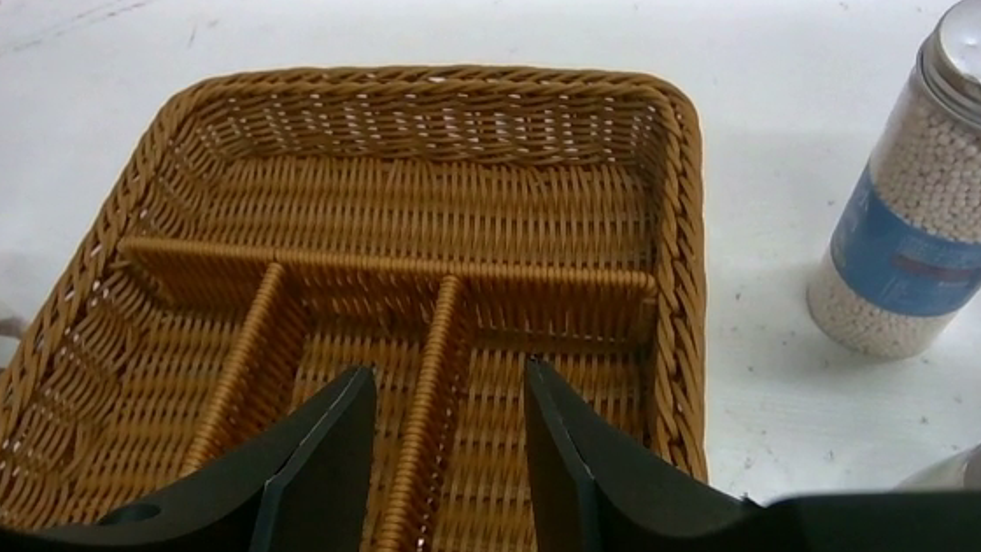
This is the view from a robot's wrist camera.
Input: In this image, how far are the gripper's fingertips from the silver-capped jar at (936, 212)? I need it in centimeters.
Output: It measures 19.3 cm.
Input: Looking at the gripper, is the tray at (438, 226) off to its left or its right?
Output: That's left.
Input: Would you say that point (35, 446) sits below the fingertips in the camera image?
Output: Yes.
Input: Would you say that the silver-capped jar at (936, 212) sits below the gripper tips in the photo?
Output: No.
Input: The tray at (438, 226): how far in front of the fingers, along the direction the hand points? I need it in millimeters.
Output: 190 mm forward.
